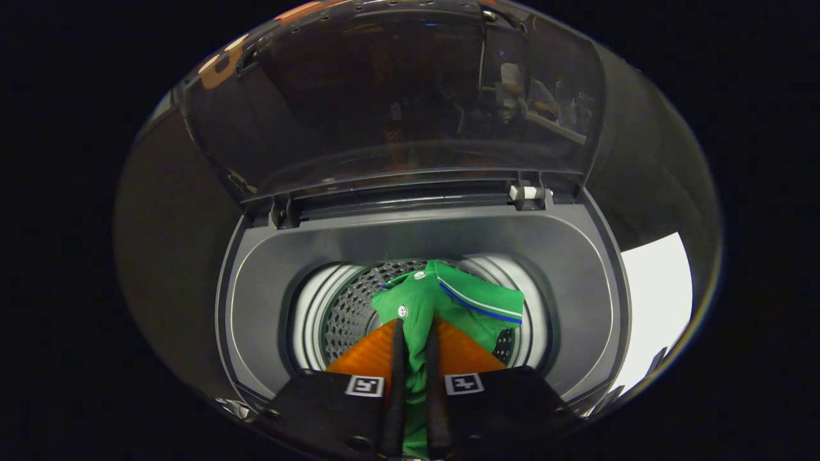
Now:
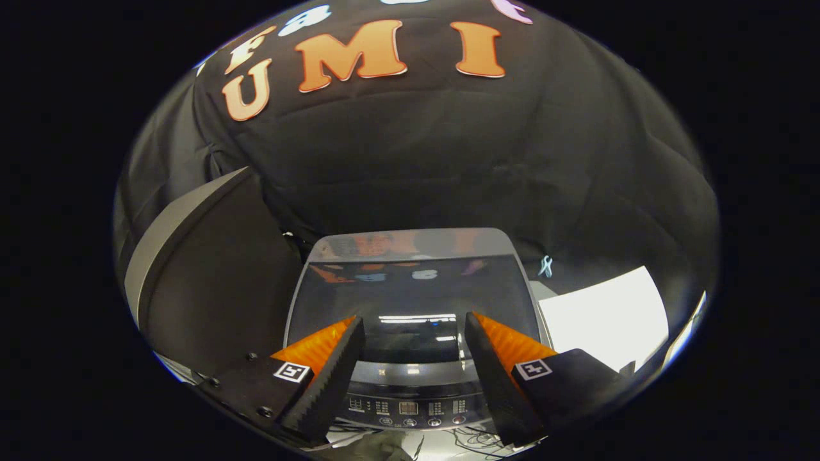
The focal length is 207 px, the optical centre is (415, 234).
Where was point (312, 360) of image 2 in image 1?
on the gripper
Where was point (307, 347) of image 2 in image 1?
on the gripper
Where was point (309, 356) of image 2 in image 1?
on the gripper
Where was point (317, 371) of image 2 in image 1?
on the gripper
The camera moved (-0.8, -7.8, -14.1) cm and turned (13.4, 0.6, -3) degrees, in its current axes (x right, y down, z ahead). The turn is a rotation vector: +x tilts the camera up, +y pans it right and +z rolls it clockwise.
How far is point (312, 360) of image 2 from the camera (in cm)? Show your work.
Match in image 1: it moves with the camera, so can't triangulate
Depth by eye ≈ 8.1 cm
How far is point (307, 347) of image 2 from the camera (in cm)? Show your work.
Match in image 1: it moves with the camera, so can't triangulate
Depth by eye ≈ 9.4 cm
